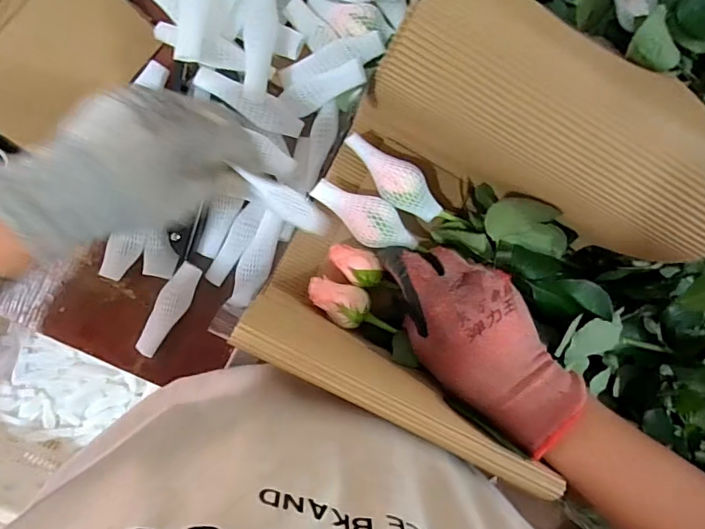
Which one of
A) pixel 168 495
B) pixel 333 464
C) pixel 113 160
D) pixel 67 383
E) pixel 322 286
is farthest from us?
pixel 67 383

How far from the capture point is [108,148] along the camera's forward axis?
244mm

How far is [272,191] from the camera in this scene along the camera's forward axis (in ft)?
1.07

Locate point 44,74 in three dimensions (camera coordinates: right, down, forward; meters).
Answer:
(-0.238, -0.147, 0.365)

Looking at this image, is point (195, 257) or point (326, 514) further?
point (195, 257)

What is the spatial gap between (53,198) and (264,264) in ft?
0.59

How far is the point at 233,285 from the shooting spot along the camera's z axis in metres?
0.40

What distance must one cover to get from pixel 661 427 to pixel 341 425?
0.962 ft

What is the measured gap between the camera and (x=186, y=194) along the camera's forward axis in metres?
0.29

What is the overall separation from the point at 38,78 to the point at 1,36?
34mm

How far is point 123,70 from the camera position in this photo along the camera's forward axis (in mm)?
390

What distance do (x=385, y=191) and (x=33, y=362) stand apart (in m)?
1.05

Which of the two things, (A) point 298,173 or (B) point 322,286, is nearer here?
(B) point 322,286

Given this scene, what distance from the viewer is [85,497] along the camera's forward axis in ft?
0.63

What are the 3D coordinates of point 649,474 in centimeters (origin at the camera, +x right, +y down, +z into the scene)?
(16.7, 11.8, 26.5)

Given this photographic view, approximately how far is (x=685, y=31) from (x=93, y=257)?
0.52 meters

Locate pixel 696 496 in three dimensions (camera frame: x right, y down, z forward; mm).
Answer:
(187, 126, 257)

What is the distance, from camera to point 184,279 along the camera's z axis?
39.4cm

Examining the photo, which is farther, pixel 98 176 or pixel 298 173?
pixel 298 173

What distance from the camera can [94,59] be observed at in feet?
1.24

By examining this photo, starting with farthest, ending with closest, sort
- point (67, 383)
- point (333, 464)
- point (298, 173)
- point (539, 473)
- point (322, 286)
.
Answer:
point (67, 383) → point (298, 173) → point (322, 286) → point (539, 473) → point (333, 464)

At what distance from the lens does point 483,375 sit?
0.28 metres

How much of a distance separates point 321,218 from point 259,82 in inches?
4.53
